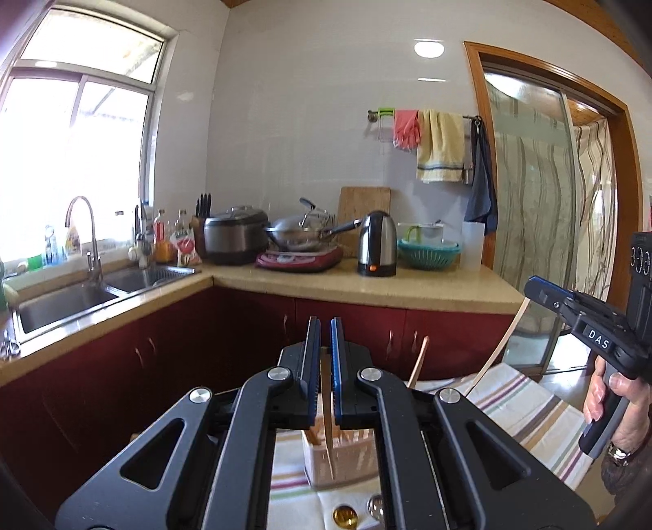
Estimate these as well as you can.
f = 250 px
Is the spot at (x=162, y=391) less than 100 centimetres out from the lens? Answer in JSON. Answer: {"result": true}
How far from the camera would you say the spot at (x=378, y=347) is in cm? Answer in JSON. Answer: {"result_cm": 77.1}
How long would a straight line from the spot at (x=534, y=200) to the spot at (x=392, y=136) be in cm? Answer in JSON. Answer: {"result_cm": 105.3}
